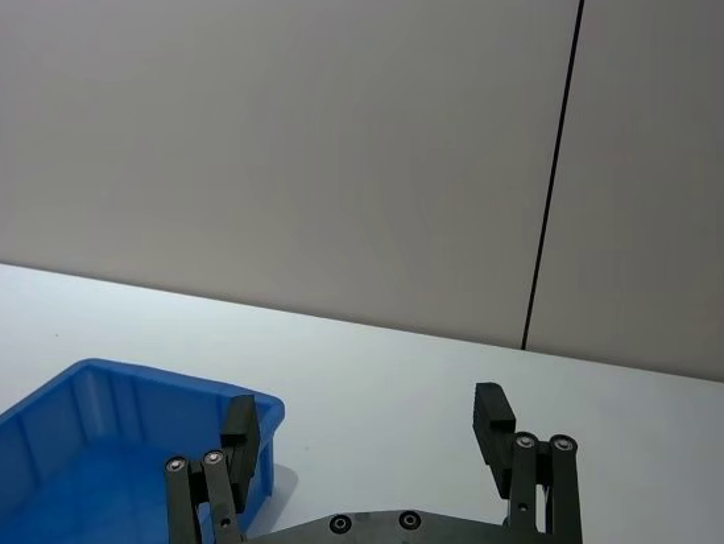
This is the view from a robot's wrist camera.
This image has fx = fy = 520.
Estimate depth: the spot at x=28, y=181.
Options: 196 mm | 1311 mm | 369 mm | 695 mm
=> 695 mm
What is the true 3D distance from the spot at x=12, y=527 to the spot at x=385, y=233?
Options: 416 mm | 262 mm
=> 416 mm
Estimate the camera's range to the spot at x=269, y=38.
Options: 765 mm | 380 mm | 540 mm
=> 540 mm
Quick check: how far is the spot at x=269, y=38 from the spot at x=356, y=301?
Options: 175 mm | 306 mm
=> 306 mm
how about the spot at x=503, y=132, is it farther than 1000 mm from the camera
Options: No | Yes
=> No
